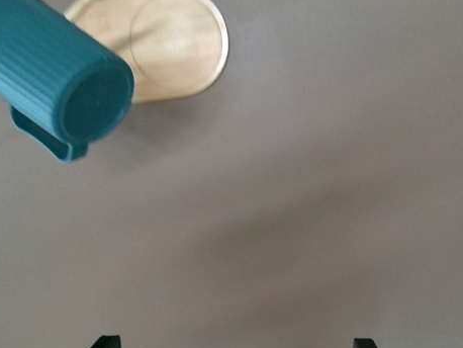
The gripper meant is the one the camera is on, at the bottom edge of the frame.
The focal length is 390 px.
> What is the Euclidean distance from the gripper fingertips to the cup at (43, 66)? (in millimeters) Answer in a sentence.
The distance separating the cup at (43, 66) from the fingertips is 239 millimeters.
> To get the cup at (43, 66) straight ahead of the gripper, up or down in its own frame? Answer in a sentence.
To aim directly at the cup at (43, 66), the end effector must shift, in its own frame, up.
